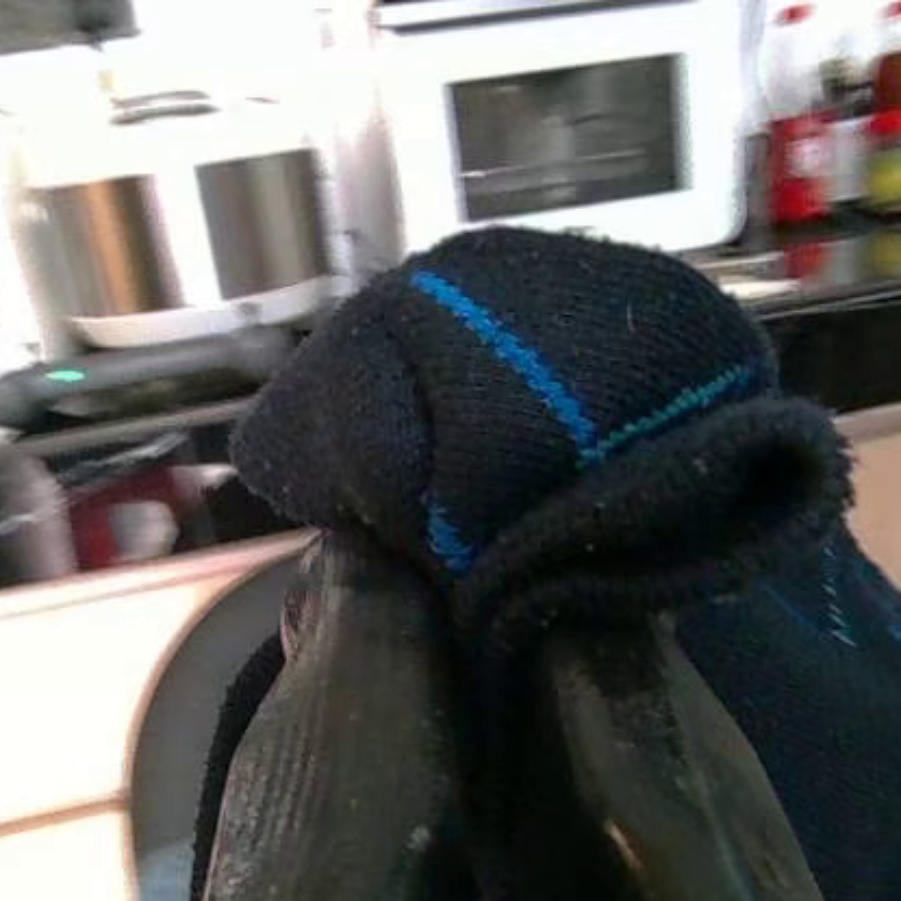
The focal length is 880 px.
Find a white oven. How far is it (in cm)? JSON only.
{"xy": [559, 105], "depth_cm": 73.3}
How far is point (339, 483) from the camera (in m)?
0.080
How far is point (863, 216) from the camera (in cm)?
98.6
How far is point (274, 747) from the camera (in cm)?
6.1
